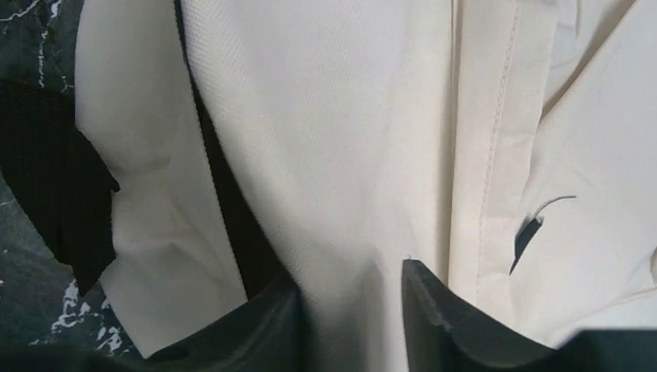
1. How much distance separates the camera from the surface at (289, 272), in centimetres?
12.4
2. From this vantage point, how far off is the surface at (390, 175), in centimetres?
19.4
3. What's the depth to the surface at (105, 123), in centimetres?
18.8
